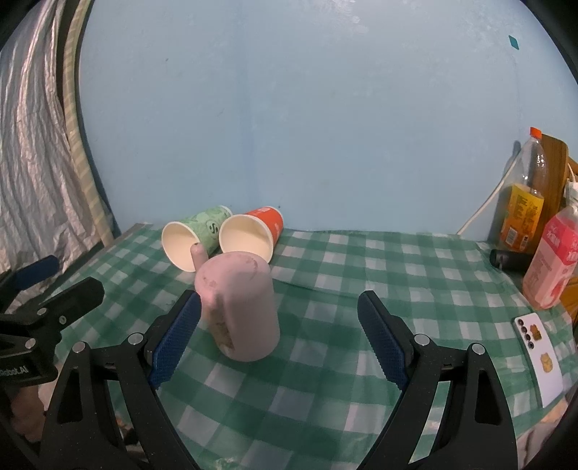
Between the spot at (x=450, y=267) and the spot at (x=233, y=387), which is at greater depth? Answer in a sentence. The spot at (x=450, y=267) is further.
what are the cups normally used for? holding drinks
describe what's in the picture Black gripper fingers reach over a table with a checked cloth, where a few cups sit toward the left and some bottles stand at the right edge.
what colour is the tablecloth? The tablecloth is green.
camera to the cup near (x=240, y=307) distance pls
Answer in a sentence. It's about 6.5 inches away.
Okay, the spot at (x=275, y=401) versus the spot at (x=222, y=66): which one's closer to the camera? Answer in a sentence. It looks like the spot at (x=275, y=401) is nearer.
